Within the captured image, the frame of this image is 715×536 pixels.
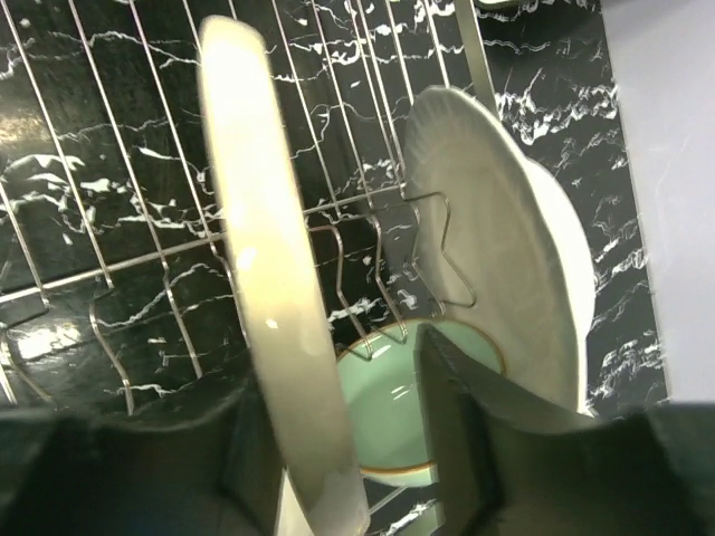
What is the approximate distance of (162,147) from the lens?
0.905 ft

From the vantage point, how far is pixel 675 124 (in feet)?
1.737

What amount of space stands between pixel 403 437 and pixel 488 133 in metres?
0.161

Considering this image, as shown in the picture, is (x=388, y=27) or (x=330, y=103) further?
(x=388, y=27)

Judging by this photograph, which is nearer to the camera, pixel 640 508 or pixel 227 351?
pixel 640 508

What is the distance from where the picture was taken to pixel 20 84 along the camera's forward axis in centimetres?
23.8

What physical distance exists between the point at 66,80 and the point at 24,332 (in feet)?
0.474

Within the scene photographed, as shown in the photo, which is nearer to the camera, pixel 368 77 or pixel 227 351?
pixel 227 351

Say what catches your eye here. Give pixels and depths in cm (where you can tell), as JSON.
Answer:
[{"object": "pale green bowl", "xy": [391, 420], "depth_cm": 24.9}, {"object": "white plate", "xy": [504, 258], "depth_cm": 21.7}, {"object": "silver wire dish rack", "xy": [112, 268]}]

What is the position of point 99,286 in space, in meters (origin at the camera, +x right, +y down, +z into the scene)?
(-0.155, 0.008, 0.257)

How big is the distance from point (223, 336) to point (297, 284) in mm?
225

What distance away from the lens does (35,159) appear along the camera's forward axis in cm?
24.1

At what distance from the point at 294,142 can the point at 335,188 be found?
4.6cm

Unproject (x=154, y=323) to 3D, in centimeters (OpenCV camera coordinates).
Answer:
(-13.0, 3.2, 27.2)

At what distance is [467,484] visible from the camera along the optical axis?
0.264 ft

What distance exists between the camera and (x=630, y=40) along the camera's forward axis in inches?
21.23

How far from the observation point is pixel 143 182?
0.270 m

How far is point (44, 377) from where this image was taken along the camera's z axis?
0.242 metres
